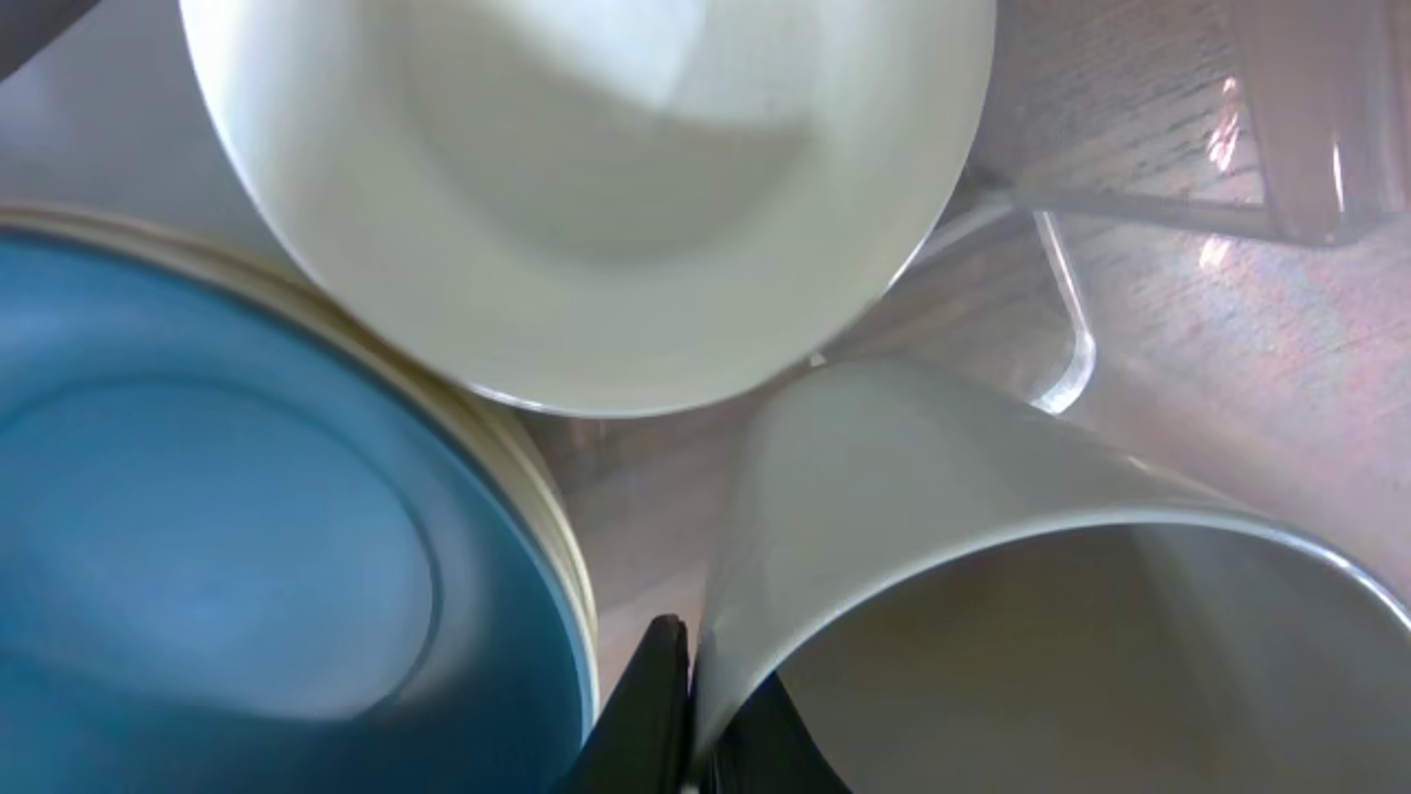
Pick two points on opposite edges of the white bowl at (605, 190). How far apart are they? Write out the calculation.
Physical size ≈ 12.1 cm
Edges: (261, 208), (940, 208)
Size in the image = 940 − 261 = 679 px
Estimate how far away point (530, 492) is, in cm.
14.8
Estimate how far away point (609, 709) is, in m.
0.07
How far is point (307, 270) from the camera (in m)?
0.12
